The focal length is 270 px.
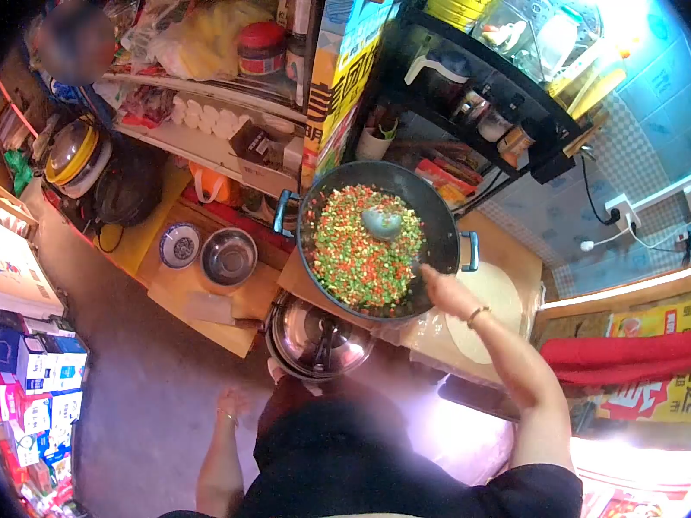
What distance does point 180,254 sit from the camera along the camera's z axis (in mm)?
829

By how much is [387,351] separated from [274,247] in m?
0.756

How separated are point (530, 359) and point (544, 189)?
66.8 centimetres

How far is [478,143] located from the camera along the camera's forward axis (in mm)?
528

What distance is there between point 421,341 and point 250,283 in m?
0.587

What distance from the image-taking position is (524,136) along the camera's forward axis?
441 millimetres

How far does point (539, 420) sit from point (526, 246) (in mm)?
839

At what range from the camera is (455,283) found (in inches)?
17.71

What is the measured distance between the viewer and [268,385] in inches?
48.42

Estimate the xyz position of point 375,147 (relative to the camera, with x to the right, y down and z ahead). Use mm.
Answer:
(85, -325, 723)

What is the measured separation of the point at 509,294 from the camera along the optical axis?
2.656 feet

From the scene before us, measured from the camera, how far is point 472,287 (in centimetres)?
78.9

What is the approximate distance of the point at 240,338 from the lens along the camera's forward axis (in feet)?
2.629

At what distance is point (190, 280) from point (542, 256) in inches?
54.30

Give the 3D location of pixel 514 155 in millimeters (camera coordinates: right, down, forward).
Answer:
(380, -240, 481)

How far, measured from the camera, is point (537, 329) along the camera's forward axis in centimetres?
99.6

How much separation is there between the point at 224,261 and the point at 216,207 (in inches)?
9.24

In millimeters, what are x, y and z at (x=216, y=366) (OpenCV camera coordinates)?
(-659, 537, 1153)
